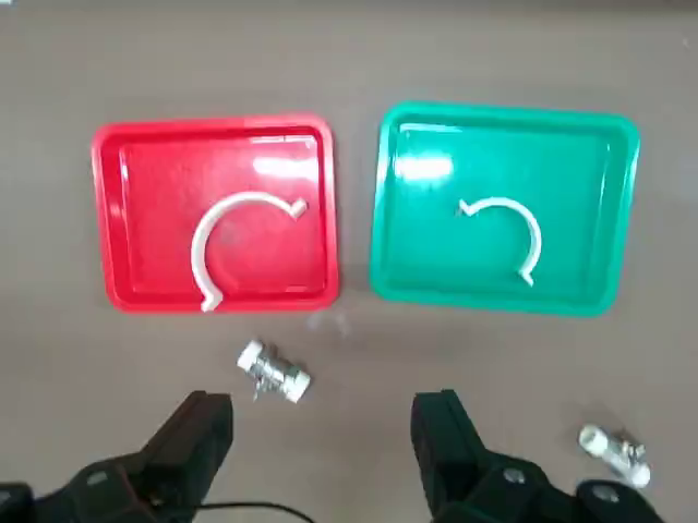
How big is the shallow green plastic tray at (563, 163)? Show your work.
True span ≈ 32.9 cm
Edges: (376, 198), (628, 217)
Span in pixels = √((628 − 376)² + (217 − 198)²) = 253 px
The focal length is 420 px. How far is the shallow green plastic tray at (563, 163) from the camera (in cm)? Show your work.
Distance = focal length × true span / span in pixels = 420 × 32.9 / 253 = 54.6 cm
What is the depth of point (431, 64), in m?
0.56
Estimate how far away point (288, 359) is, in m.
0.62
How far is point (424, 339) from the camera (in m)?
0.61
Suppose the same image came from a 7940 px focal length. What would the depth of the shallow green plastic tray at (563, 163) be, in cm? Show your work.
Distance = focal length × true span / span in pixels = 7940 × 32.9 / 253 = 1032.5 cm
